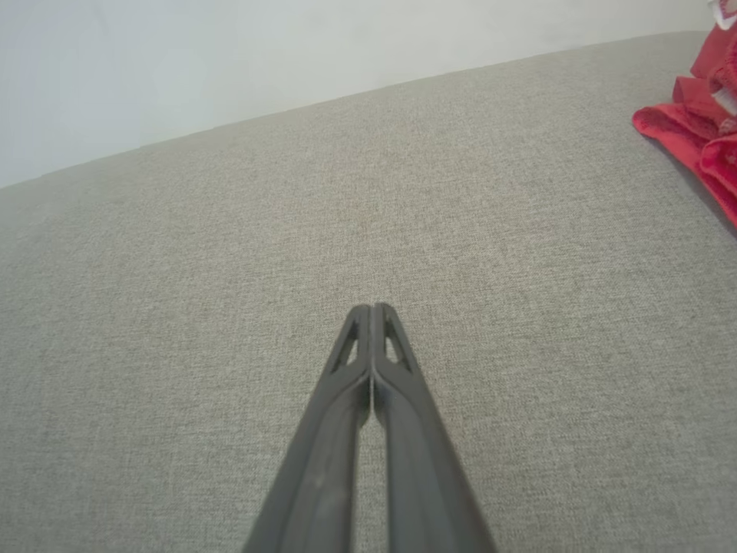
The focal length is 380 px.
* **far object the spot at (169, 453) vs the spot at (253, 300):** the spot at (253, 300)
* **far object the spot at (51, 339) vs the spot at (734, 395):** the spot at (51, 339)
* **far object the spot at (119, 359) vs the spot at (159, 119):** the spot at (159, 119)
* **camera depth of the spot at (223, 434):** 16.0 centimetres
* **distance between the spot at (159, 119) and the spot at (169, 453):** 63.3 centimetres
